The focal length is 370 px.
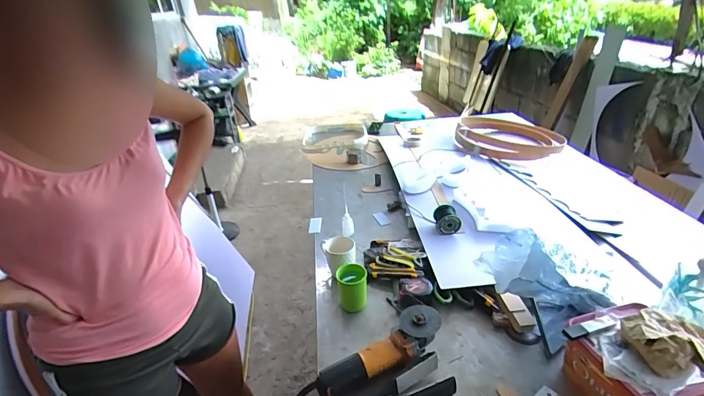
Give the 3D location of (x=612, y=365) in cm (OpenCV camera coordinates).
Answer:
(44.4, 28.6, 63.8)

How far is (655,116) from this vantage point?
2100mm

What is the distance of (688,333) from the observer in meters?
0.630

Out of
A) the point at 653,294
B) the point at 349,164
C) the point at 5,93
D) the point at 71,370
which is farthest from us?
the point at 349,164

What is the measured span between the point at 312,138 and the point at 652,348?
5.581ft

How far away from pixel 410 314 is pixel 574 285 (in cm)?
33.8

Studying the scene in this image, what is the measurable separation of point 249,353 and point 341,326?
0.974 meters

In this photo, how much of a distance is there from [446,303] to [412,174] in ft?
2.031

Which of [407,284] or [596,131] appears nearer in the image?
[407,284]

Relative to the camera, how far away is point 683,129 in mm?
1930

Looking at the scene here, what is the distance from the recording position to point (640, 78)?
86.47 inches

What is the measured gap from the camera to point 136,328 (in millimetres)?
668

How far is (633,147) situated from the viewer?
7.430 ft

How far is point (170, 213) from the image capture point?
2.381 ft

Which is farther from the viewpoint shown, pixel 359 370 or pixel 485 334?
pixel 485 334

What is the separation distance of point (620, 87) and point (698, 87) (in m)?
0.501

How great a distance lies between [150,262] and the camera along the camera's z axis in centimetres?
67.4

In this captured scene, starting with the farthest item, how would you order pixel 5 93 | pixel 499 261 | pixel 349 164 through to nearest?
pixel 349 164 → pixel 499 261 → pixel 5 93

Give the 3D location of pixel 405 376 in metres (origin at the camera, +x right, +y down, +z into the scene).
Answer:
(0.105, 0.351, 0.736)

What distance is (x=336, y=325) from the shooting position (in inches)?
35.81

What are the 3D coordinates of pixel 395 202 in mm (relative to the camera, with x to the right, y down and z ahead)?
(159, 15, 1378)

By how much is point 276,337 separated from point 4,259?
135.6cm

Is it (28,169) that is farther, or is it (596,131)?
(596,131)
